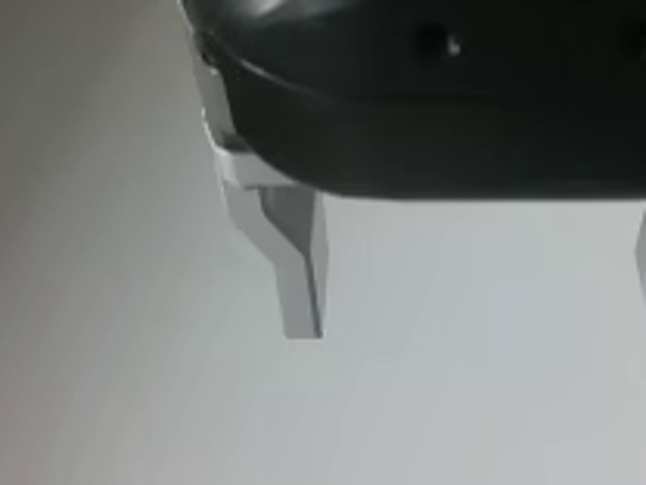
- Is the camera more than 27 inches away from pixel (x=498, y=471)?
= Yes
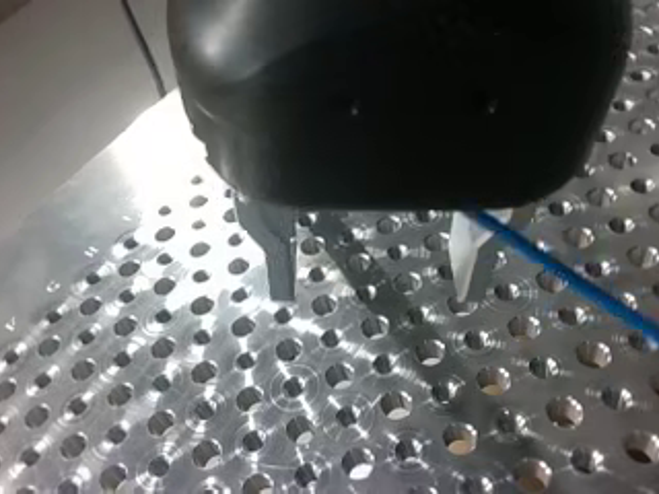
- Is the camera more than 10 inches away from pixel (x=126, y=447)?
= No
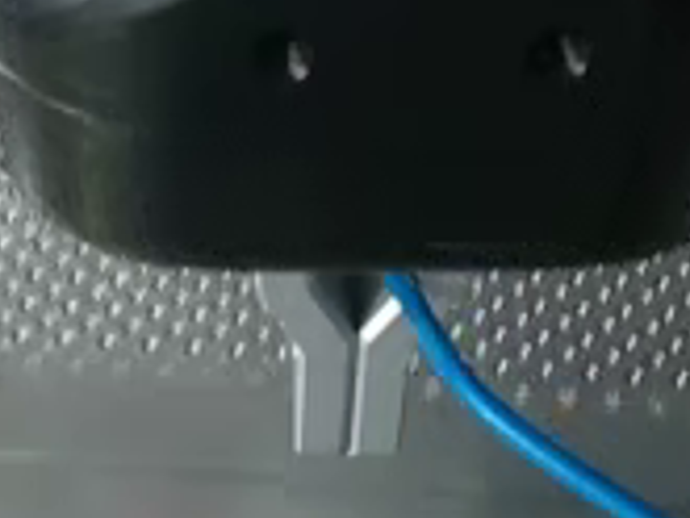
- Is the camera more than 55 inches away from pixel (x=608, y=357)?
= No
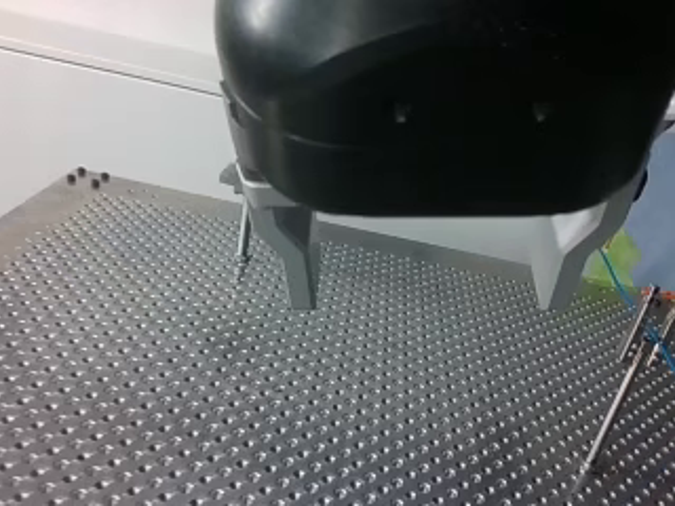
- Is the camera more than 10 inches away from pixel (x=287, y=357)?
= Yes
